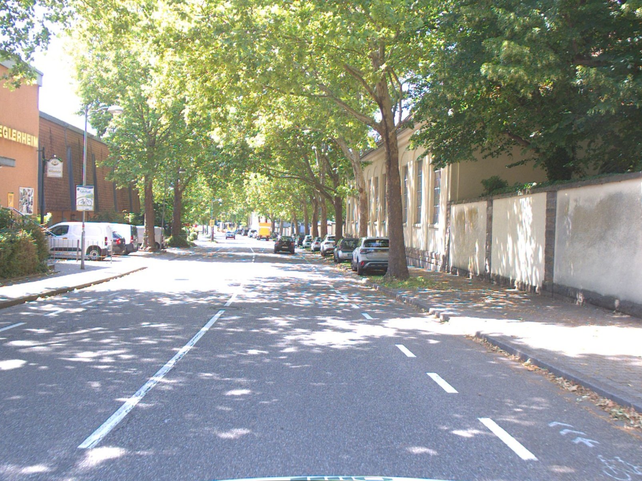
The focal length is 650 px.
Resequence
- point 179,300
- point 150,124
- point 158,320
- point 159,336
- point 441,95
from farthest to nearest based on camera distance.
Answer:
point 150,124
point 441,95
point 179,300
point 158,320
point 159,336

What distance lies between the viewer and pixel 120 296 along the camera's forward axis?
15.6 meters

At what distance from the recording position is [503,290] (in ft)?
59.8

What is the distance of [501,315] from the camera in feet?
40.7

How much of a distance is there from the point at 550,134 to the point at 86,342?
1201 cm

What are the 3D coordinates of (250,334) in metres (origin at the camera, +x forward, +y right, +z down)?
(9.99, -1.08, 1.39)

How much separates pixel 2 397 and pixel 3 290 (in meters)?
10.2

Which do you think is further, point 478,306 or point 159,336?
point 478,306

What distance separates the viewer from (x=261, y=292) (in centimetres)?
1771

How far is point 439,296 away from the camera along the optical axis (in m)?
16.1

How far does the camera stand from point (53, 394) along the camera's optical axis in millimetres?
6105

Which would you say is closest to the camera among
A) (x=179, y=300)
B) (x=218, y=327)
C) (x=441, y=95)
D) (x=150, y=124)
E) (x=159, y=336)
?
(x=159, y=336)

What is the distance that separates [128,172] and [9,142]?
1931cm

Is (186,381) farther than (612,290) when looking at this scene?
No

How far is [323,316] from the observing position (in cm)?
1241

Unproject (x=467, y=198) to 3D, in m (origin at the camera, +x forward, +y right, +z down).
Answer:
(25.07, 5.63, -1.56)

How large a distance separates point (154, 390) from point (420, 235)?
28.4 m

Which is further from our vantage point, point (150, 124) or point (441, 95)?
point (150, 124)

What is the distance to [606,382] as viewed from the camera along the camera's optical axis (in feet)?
22.0

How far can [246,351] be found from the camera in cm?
852

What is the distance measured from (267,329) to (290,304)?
3.94m

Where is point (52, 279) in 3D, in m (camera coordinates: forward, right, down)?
(18.67, -7.80, 1.08)

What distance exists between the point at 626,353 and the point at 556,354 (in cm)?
96
